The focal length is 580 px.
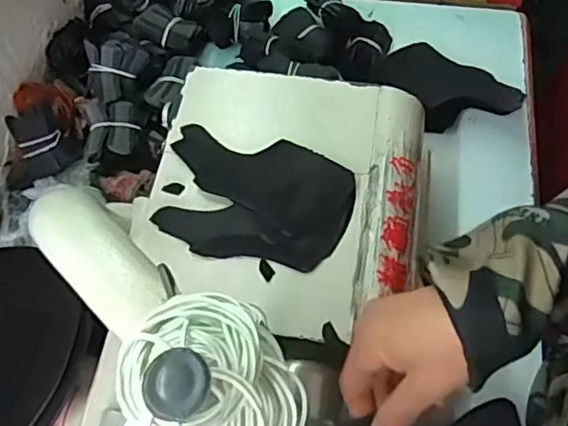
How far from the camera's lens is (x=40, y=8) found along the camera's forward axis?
2.056 ft

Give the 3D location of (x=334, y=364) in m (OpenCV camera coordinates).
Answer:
(0.038, 0.104, 0.431)

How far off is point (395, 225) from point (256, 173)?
119mm

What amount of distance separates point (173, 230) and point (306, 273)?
109mm

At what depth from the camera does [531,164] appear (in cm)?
61.1

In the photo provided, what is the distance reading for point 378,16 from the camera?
27.73 inches

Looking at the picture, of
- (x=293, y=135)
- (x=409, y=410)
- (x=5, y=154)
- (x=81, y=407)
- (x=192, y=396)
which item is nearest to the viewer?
(x=192, y=396)

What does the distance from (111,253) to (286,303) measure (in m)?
0.147

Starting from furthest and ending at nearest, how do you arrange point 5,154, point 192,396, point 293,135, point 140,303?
point 5,154 → point 293,135 → point 140,303 → point 192,396

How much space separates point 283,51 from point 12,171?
0.302 meters

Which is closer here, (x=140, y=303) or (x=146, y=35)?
(x=140, y=303)

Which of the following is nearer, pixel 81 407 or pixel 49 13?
pixel 81 407

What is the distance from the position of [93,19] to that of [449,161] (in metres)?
0.453

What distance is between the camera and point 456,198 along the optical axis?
2.021 feet

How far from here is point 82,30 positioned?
63.8 cm

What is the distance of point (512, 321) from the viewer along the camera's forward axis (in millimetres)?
338

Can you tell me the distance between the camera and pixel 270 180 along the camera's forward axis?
1.561 ft

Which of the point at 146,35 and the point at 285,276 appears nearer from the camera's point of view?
the point at 285,276

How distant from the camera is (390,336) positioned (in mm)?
364

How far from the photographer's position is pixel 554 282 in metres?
0.341

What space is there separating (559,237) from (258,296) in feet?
0.711

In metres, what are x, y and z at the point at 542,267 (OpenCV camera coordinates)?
(0.155, 0.032, 0.347)

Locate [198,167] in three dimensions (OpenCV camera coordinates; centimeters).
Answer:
(-6.9, -4.0, 48.7)
